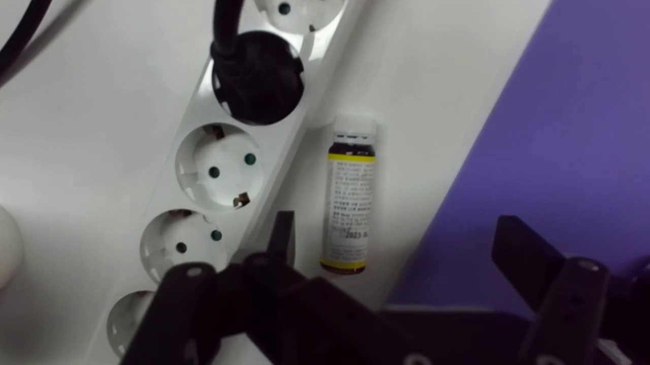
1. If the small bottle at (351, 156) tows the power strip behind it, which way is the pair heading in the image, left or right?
right
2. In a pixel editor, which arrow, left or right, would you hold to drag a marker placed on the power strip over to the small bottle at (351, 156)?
right
